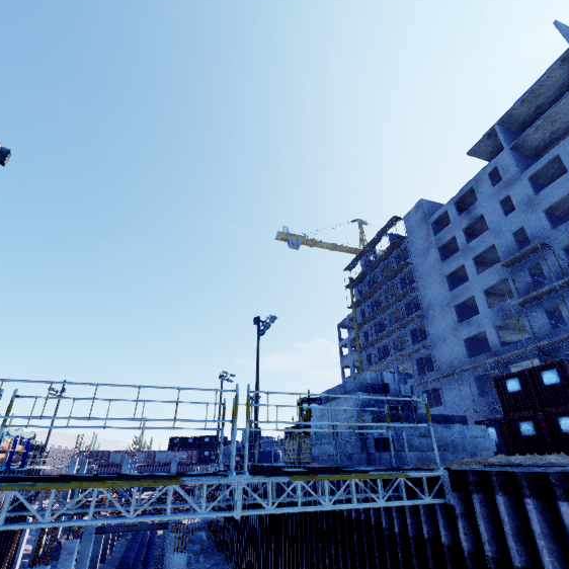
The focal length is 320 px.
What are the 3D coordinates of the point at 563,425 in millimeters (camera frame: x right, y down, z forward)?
(15750, 8017, 18007)

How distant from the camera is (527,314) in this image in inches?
1135

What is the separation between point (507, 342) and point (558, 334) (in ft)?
40.3

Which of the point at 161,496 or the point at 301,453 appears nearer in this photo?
the point at 301,453

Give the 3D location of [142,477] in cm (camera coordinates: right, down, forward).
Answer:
(-210, 287, 472)

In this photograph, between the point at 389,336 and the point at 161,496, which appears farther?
the point at 389,336

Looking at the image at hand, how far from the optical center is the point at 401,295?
44725 mm

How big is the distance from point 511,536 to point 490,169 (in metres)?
39.1

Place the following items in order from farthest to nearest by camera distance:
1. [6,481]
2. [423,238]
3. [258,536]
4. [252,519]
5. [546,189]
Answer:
[423,238] → [546,189] → [252,519] → [258,536] → [6,481]

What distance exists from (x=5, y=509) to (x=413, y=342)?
44.3m

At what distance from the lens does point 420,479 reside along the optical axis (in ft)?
22.3

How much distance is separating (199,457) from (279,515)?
190ft

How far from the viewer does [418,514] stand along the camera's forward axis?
6823 mm

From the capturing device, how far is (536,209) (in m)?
29.7

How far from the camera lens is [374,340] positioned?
49257 mm

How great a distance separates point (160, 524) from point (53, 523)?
864 inches

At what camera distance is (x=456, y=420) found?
1084 centimetres

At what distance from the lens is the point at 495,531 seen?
5185 mm

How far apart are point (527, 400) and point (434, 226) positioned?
92.7 ft

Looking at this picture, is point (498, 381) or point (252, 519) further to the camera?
point (498, 381)

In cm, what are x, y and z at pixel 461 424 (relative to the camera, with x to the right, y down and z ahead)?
(557, 445, 1007)

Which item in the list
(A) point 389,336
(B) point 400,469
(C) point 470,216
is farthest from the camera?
(A) point 389,336

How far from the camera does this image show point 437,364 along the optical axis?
3697 cm
